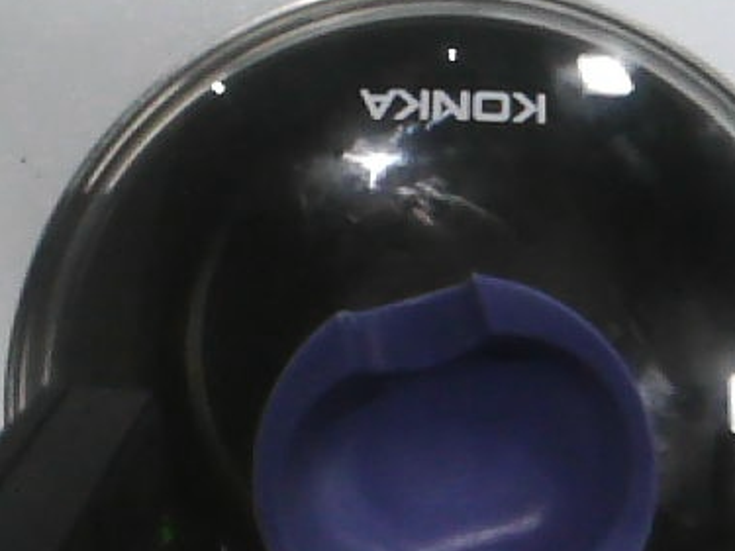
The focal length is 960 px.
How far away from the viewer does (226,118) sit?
0.190 meters

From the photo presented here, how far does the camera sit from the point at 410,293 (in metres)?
0.180

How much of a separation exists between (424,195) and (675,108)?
0.052 metres

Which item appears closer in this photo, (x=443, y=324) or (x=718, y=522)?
(x=443, y=324)

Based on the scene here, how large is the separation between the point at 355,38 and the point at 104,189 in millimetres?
57

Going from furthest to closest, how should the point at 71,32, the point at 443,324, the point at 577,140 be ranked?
the point at 71,32 → the point at 577,140 → the point at 443,324

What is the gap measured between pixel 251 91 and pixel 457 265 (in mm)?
53

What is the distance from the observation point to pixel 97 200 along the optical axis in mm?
194

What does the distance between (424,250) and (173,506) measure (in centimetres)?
7.1

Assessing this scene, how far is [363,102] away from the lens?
184 mm

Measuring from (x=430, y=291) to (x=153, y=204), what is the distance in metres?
0.057

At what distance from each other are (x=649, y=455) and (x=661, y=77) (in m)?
0.079

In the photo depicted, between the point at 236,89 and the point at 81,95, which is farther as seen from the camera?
the point at 81,95

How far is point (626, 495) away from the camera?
5.59 inches

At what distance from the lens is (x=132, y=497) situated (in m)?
0.102

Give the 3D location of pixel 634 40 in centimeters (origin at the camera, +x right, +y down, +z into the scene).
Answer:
(5.3, -4.7, 18.6)

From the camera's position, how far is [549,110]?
0.181m

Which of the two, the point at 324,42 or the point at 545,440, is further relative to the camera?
the point at 324,42

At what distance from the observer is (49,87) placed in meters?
0.283

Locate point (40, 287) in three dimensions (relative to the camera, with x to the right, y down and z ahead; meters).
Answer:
(-0.063, 0.002, 0.195)

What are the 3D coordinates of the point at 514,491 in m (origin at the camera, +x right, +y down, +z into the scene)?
(0.023, 0.033, 0.147)

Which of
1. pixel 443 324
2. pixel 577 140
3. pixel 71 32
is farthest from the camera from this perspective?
pixel 71 32

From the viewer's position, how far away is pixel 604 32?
185 mm
